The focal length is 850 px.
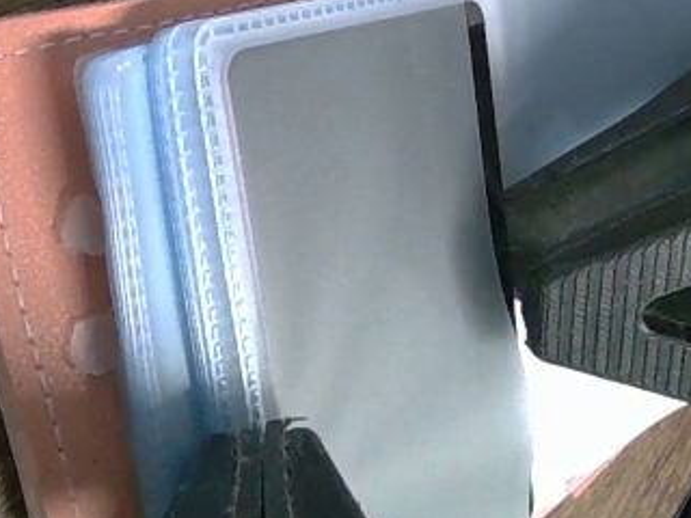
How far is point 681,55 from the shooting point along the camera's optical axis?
185 millimetres

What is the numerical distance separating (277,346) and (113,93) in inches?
1.36

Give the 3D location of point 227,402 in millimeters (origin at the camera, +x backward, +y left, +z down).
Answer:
(-93, 13, 16)

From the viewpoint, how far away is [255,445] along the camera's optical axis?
0.089 meters

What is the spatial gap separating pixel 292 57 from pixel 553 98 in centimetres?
6.8

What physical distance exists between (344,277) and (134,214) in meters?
0.031

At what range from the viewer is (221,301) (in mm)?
91

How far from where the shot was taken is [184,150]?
0.086m

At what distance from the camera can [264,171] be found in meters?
0.094

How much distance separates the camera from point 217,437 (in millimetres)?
90

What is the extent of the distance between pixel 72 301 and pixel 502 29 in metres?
0.083

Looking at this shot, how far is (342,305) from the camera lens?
0.106m

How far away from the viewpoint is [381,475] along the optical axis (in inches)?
4.53

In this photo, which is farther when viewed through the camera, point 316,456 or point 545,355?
point 545,355

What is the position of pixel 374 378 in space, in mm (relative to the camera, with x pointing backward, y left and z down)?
(-112, -3, 15)

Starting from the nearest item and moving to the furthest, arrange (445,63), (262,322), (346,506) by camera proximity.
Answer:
(346,506), (262,322), (445,63)

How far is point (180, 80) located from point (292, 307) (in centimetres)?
3.0

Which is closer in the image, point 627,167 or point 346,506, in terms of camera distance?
point 346,506

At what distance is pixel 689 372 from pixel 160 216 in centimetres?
8.0

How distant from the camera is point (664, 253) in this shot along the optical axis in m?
0.118

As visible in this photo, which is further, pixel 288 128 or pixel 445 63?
pixel 445 63

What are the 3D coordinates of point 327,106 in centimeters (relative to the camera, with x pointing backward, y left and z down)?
(-10.1, 0.2, -1.8)

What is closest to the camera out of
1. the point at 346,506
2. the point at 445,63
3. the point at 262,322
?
the point at 346,506
